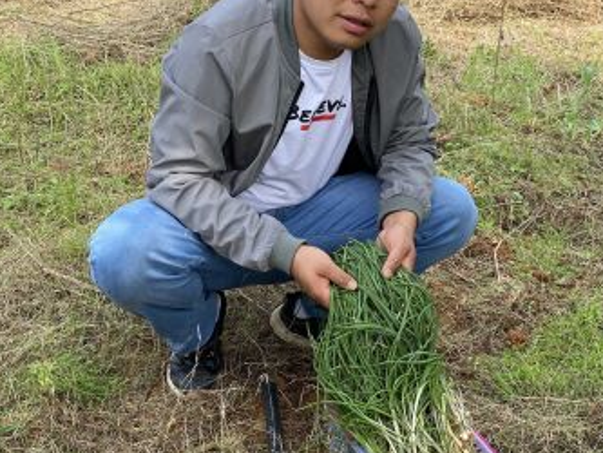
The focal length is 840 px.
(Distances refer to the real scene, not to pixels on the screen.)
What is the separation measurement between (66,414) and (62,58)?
2.47 metres

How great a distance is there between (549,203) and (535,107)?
3.24ft

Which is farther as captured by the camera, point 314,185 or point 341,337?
point 314,185

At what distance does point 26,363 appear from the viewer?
89.1 inches

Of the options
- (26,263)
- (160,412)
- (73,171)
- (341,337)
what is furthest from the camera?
(73,171)

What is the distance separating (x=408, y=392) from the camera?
6.03 ft

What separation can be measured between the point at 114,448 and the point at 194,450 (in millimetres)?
192

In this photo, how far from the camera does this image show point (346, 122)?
84.5 inches

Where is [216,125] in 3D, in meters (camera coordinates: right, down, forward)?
(-0.19, -0.23, 1.88)

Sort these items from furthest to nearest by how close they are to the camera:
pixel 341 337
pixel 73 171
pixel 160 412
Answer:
1. pixel 73 171
2. pixel 160 412
3. pixel 341 337

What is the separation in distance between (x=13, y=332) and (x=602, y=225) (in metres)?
2.05

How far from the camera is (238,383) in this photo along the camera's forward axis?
2262 millimetres

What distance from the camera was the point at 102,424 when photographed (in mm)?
2098

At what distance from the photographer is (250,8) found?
6.34 feet

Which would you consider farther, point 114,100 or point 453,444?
point 114,100

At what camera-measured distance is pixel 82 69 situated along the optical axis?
4.09 metres

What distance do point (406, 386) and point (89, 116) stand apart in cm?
234

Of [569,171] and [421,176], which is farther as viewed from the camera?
[569,171]

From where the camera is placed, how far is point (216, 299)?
2152 millimetres

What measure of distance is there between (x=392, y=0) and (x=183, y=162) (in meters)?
0.59

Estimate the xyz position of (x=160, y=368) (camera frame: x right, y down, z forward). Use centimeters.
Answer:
(-38, 38, 229)

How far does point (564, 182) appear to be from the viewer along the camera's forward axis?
130 inches

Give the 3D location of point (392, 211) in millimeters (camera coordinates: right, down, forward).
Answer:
(224, -38, 2064)
